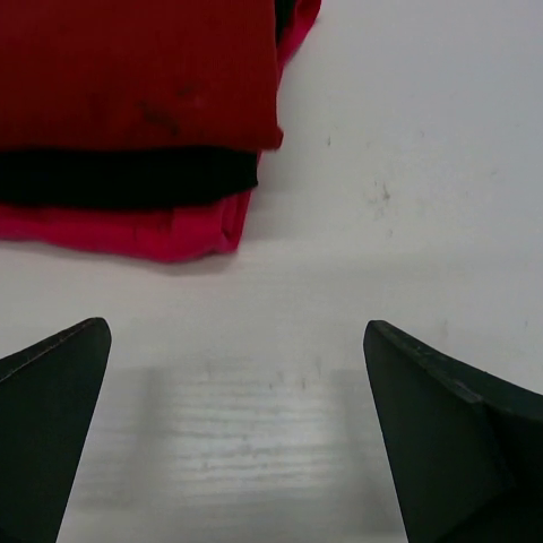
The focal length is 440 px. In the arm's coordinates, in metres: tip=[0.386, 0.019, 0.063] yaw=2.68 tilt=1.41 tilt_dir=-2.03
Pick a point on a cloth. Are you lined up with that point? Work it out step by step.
Cloth: at (180, 234)
Where the gripper would land if it went straight down: (241, 369)
Offset right in the image ≈ -0.026 m
Offset up in the image ≈ 0.051 m
Image right, in the arm's axes = (cos(yaw), sin(yaw)) = (cos(2.68), sin(2.68)) = (-0.895, 0.445)
Image up, in the arm's axes = (-sin(yaw), cos(yaw)) = (-0.445, -0.895)
Move = offset right * image right + offset up * image up = -0.026 * (-0.895, 0.445) + 0.051 * (-0.445, -0.895) = (0.001, -0.057) m
Target = tip + move = (0.386, 0.019) + (0.001, -0.057) = (0.387, -0.038) m
Distance to move = sqrt(0.001^2 + (-0.057)^2) = 0.057 m
Lined up (within 0.02 m)? 0.057 >= 0.02, so no
